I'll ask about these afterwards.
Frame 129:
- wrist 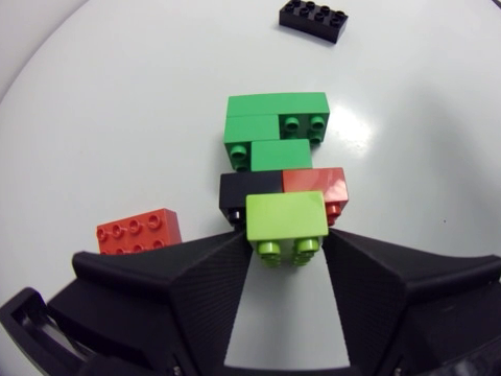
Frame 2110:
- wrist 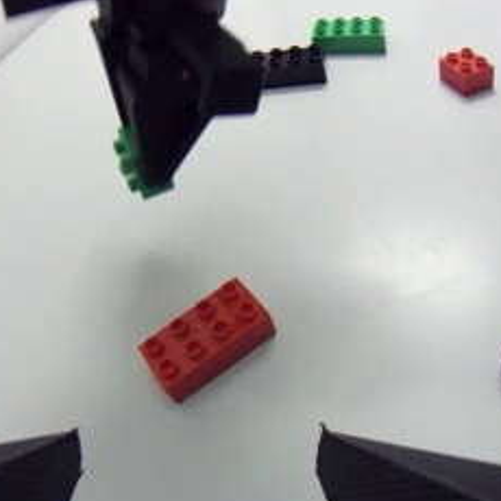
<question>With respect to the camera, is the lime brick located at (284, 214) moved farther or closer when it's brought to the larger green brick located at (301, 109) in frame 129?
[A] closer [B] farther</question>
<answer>B</answer>
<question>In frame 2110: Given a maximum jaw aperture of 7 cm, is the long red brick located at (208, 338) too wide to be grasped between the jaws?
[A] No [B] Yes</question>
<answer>A</answer>
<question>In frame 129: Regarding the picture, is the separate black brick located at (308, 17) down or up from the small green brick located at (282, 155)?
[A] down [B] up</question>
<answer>B</answer>
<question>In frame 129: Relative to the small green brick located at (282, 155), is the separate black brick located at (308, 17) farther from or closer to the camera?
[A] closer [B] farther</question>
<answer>B</answer>
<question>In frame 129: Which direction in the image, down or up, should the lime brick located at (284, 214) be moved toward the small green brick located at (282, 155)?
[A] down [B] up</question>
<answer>B</answer>
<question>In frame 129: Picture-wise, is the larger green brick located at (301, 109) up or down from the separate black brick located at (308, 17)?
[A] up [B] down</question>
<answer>B</answer>
